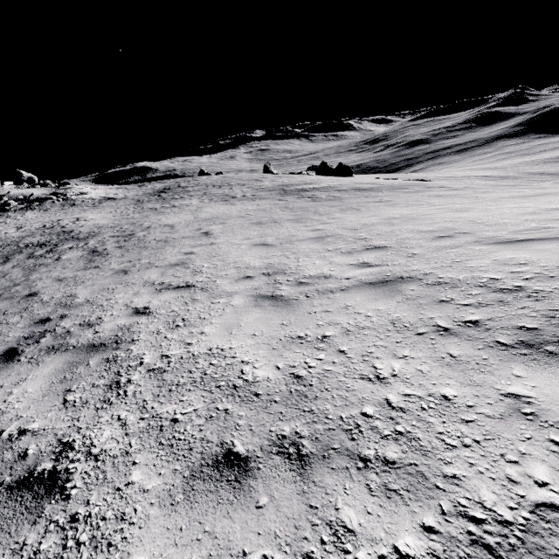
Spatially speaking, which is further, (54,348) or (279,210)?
(279,210)

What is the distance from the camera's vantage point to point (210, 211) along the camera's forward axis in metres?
18.0

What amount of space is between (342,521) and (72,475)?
5.96 feet

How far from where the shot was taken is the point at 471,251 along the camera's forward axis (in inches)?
178

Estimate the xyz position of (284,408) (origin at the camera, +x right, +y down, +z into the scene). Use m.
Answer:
(0.03, 0.92, 2.01)

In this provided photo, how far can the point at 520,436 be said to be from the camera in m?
1.45

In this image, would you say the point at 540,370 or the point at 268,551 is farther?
the point at 540,370

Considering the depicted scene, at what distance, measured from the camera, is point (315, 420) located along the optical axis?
6.04ft

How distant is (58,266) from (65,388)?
10.3 metres

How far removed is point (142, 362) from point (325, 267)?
11.6 feet

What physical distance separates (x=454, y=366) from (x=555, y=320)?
1.00 metres

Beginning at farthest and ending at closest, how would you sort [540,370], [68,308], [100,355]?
[68,308]
[100,355]
[540,370]

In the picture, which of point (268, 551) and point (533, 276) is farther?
point (533, 276)

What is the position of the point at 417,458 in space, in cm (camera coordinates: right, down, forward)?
(72, 93, 146)

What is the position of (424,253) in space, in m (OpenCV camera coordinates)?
(2.64, -0.47, 5.07)

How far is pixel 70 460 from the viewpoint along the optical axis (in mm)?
2029

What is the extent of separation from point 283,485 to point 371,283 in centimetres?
308

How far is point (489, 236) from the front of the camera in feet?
17.3

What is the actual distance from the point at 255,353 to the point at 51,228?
29.7m

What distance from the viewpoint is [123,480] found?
1.76 metres

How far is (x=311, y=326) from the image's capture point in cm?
317

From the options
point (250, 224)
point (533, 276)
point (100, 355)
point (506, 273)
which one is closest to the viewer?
point (533, 276)

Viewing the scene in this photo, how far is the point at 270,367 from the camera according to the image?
253cm
